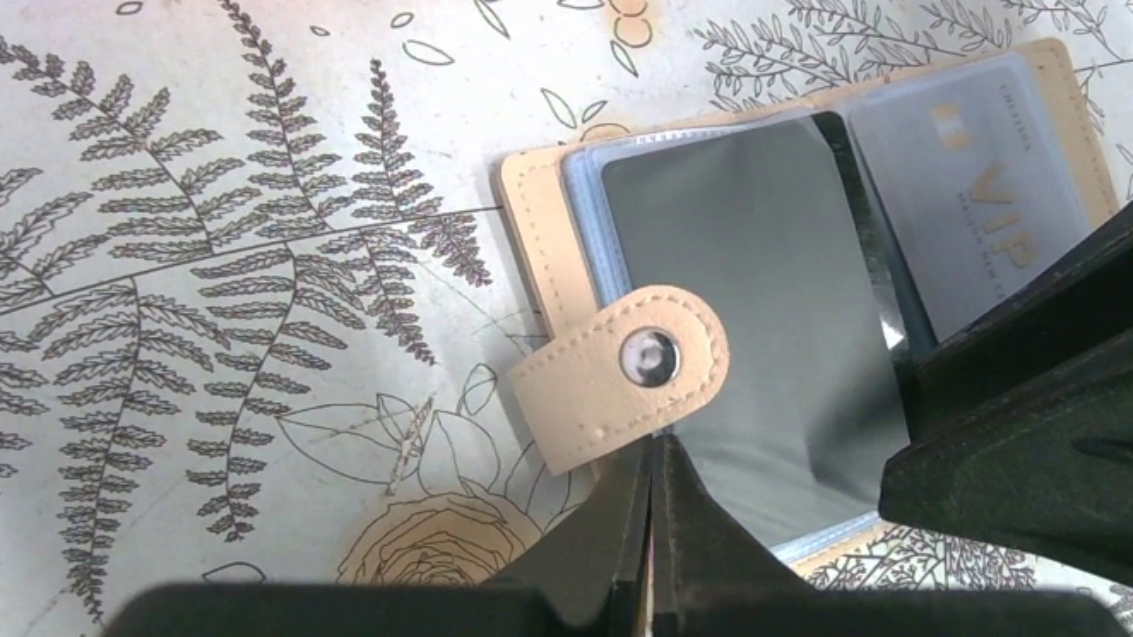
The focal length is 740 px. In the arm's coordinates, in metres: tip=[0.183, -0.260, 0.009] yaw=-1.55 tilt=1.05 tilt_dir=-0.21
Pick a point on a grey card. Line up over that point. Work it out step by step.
Grey card: pixel (729, 206)
Spot straight below the gripper: (642, 451)
Error right in the picture ≈ 0.015 m
Error up in the picture ≈ 0.052 m
Picture right, in the arm's axes = (cos(yaw), sin(yaw)) = (cos(-1.55), sin(-1.55)) = (0.021, -1.000)
Picture up, in the arm's axes = (-sin(yaw), cos(yaw)) = (1.000, 0.021)
Move = error right × picture right + error up × picture up = 0.015 × (0.021, -1.000) + 0.052 × (1.000, 0.021) = (0.052, -0.014) m
Target = tip + move = (0.183, -0.260) + (0.052, -0.014) = (0.235, -0.274) m
Distance to move = √(0.052² + (-0.014)²) = 0.054 m
Lined up before moving (within 0.02 m)? 0.054 ≥ 0.02, so no
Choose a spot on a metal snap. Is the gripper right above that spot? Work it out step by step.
Metal snap: pixel (649, 350)
Spot straight below the gripper: (642, 451)
Error right in the picture ≈ -0.010 m
Error up in the picture ≈ 0.017 m
Picture right, in the arm's axes = (cos(yaw), sin(yaw)) = (cos(-1.55), sin(-1.55)) = (0.021, -1.000)
Picture up, in the arm's axes = (-sin(yaw), cos(yaw)) = (1.000, 0.021)
Move = error right × picture right + error up × picture up = -0.010 × (0.021, -1.000) + 0.017 × (1.000, 0.021) = (0.017, 0.010) m
Target = tip + move = (0.183, -0.260) + (0.017, 0.010) = (0.200, -0.250) m
Distance to move = √(0.017² + 0.010²) = 0.01972 m
Lined up (within 0.02 m)? 0.01972 < 0.02, so yes
